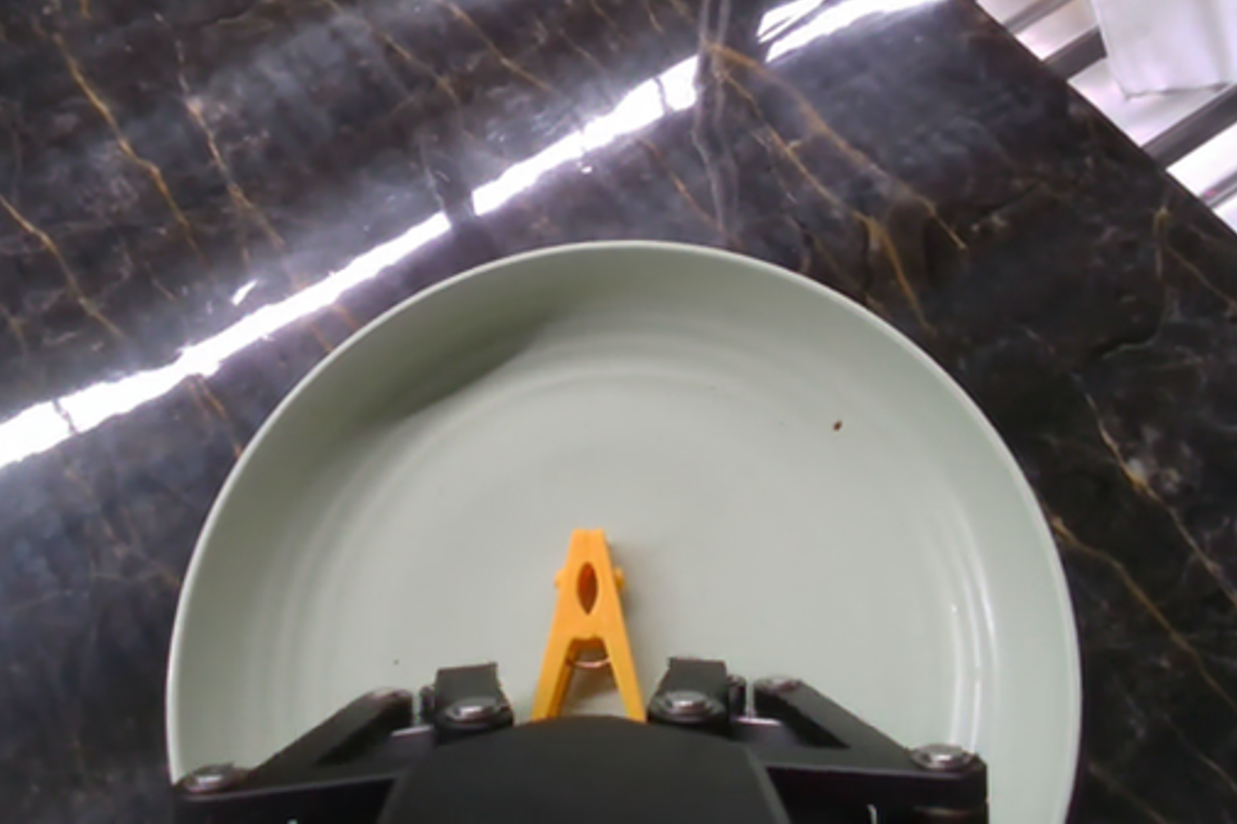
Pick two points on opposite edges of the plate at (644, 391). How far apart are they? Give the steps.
Actual size ≈ 19.1 cm
Edge pixels: (218, 495), (1051, 545)
Apparent size = √((1051 − 218)² + (545 − 495)²) = 834 px
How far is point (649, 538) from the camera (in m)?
0.279
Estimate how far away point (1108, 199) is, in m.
0.312
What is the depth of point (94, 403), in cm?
31.3
